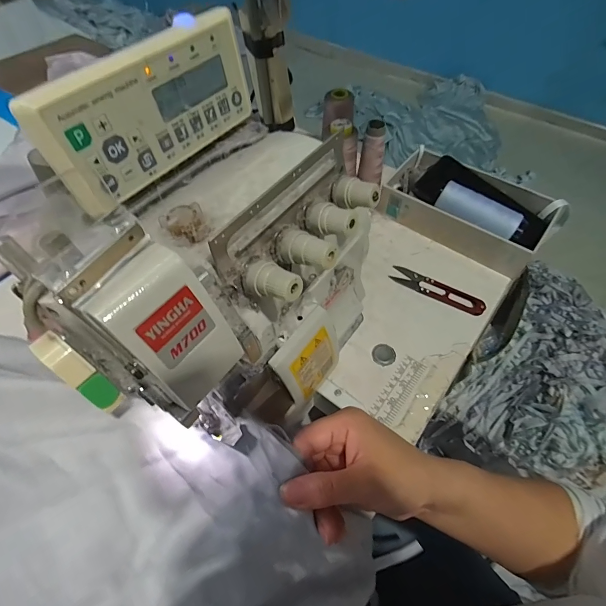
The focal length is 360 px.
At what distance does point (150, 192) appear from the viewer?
250mm

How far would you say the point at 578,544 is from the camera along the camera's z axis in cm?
31.2

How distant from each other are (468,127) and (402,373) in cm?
210.2

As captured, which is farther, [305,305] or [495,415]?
[495,415]

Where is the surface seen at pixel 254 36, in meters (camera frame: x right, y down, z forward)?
(-0.068, -0.371, 0.502)

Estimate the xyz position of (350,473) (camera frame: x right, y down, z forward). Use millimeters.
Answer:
(32, 115, 243)

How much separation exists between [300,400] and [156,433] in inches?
4.99

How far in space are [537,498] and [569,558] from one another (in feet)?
0.17

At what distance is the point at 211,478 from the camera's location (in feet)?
0.78

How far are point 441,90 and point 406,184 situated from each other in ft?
6.52

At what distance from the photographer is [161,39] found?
213mm

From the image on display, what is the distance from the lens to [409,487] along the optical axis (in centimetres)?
24.7

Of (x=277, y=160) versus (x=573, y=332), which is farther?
(x=573, y=332)

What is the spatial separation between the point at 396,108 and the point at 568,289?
1510mm

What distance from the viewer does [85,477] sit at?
215 mm

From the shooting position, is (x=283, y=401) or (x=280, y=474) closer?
(x=280, y=474)

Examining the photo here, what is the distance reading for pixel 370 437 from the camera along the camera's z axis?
26.5 cm

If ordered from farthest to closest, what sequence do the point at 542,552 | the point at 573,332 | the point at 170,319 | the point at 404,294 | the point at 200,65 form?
the point at 573,332 > the point at 404,294 > the point at 542,552 > the point at 200,65 > the point at 170,319

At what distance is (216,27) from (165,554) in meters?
0.33

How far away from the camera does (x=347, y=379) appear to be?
39.4 cm

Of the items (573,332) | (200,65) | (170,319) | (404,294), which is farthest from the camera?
(573,332)

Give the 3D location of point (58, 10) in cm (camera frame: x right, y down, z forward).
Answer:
(-117.8, -141.1, 173.6)

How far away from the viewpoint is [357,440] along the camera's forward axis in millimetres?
264
